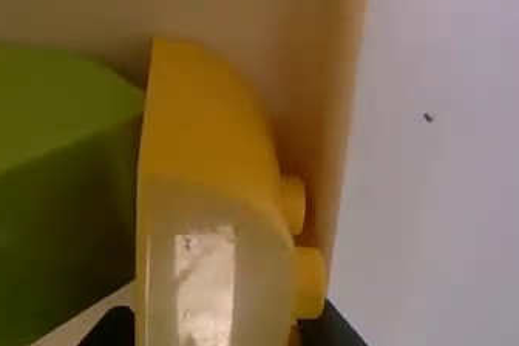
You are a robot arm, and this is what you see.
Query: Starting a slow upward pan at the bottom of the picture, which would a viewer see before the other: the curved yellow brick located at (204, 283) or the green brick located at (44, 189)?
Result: the curved yellow brick
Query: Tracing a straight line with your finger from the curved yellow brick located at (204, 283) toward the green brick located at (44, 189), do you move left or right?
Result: left
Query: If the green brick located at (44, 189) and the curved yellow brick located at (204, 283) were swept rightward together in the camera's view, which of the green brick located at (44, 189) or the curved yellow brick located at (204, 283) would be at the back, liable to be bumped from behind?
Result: the green brick
